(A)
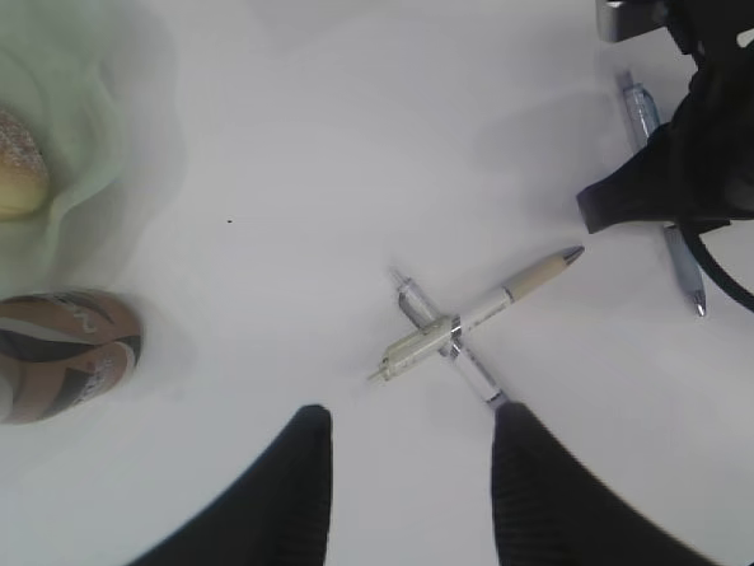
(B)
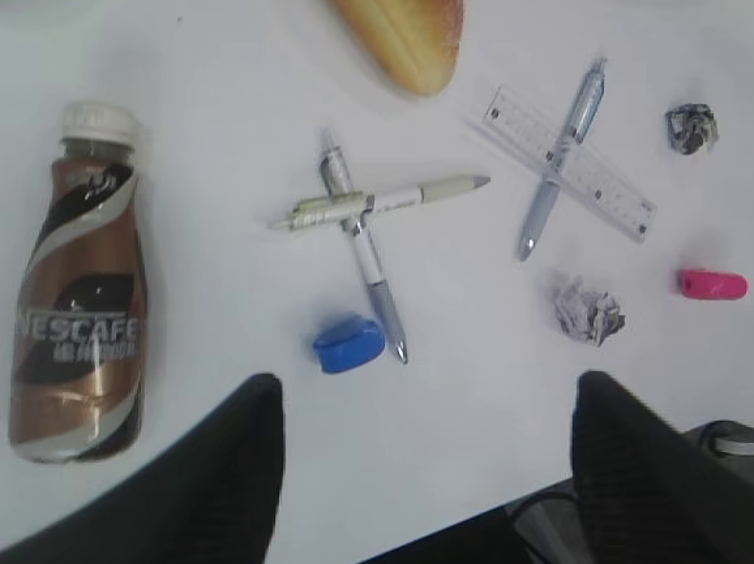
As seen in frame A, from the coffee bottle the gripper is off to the right.
